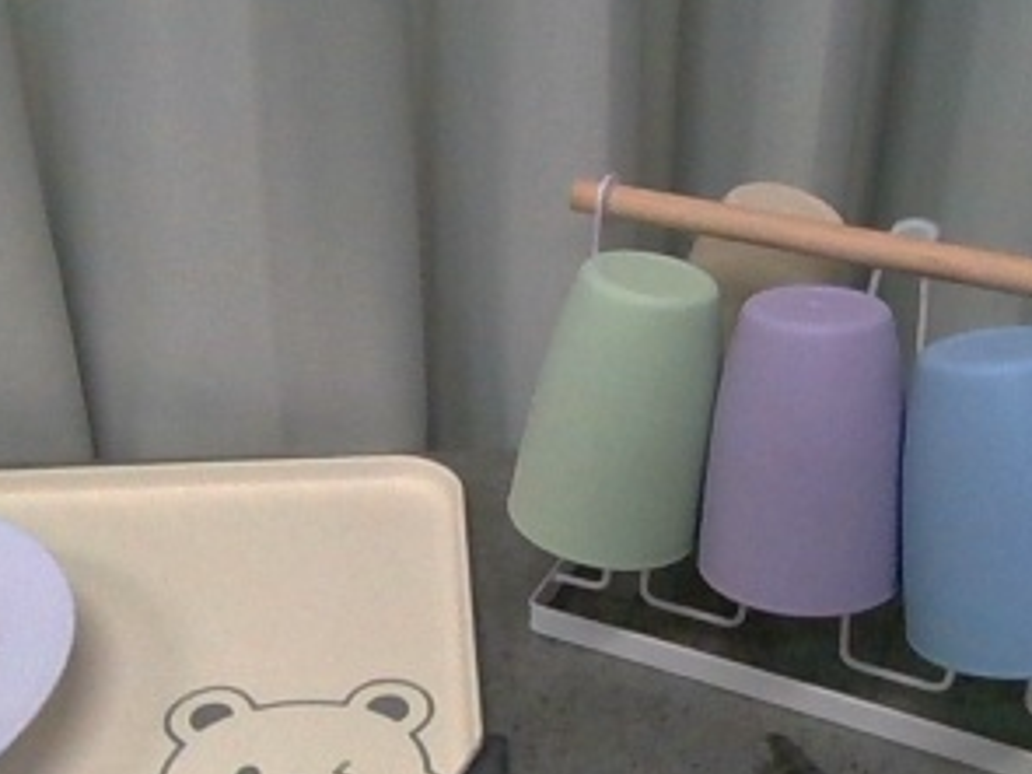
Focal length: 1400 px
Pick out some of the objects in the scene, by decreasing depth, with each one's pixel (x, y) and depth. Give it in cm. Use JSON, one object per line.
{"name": "green cup", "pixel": [617, 429], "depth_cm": 51.3}
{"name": "purple cup", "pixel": [806, 436], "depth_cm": 48.3}

